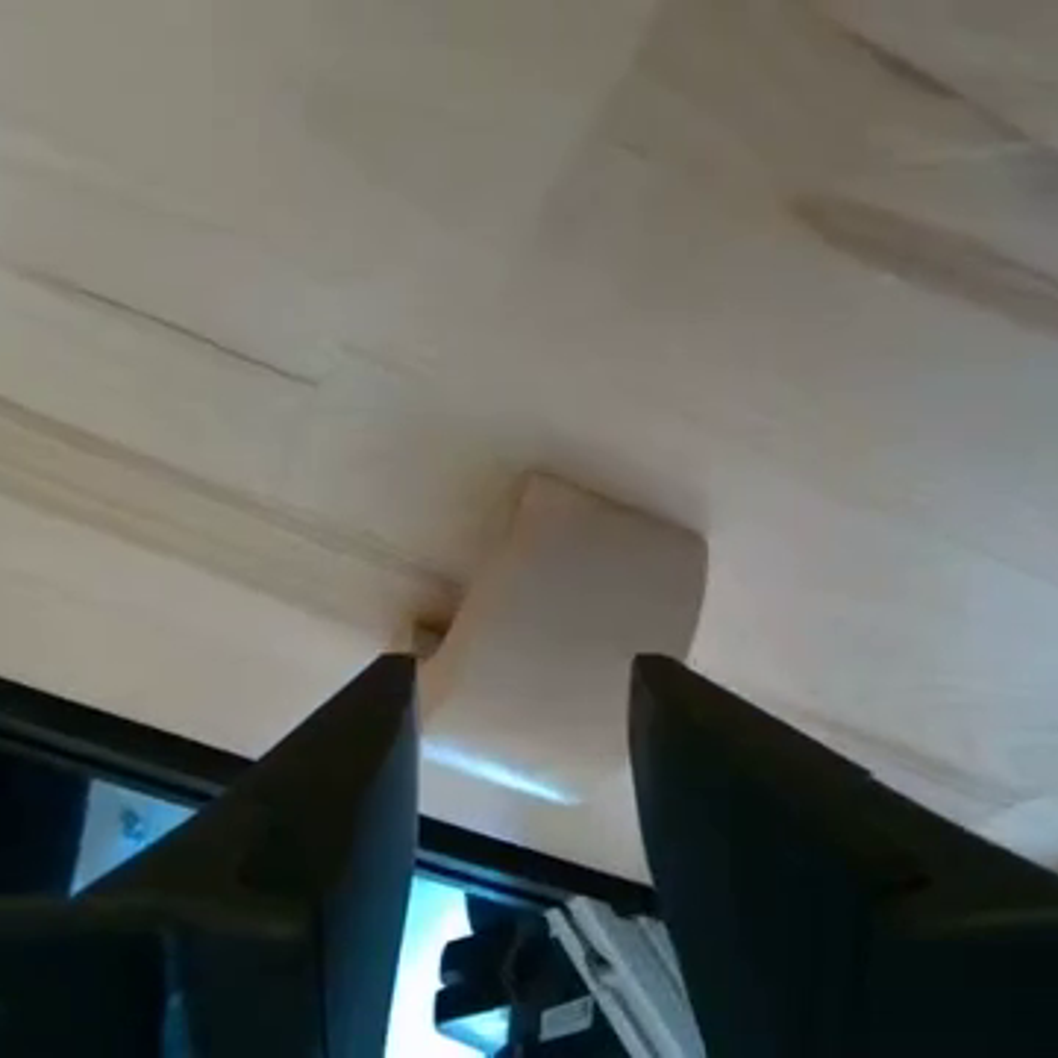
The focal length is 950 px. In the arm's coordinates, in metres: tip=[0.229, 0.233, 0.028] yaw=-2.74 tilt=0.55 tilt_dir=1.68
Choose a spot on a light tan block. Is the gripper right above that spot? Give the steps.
Light tan block: pixel (556, 648)
Where the gripper would land: (570, 424)
Offset right in the picture ≈ 0.003 m
Offset up in the picture ≈ -0.027 m
Picture right, in the arm's axes = (cos(yaw), sin(yaw)) = (cos(-2.74), sin(-2.74)) = (-0.920, -0.391)
Picture up, in the arm's axes = (-sin(yaw), cos(yaw)) = (0.391, -0.920)
Move = offset right · picture right + offset up · picture up = 0.003 · (-0.920, -0.391) + (-0.027) · (0.391, -0.920) = (-0.013, 0.024) m
Goal = tip + move = (0.229, 0.233) + (-0.013, 0.024) = (0.216, 0.257) m
Distance to move = √((-0.013)² + 0.024²) = 0.027 m
Lined up (within 0.02 m)? 0.027 ≥ 0.02, so no
